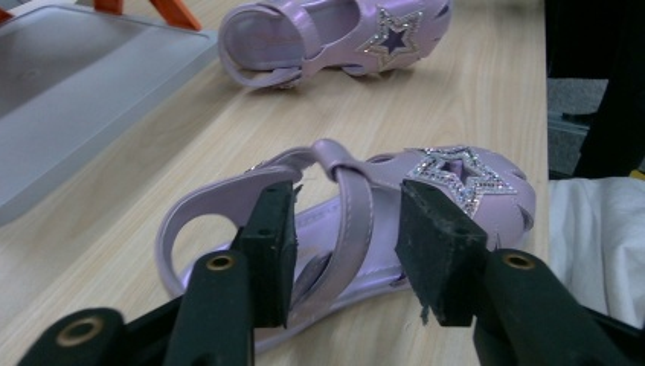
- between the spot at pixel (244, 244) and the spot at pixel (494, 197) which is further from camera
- the spot at pixel (494, 197)
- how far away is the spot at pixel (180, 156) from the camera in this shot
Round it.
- approximately 23 centimeters
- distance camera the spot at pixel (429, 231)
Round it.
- approximately 8 centimeters
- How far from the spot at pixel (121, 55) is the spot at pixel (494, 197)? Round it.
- approximately 33 centimeters
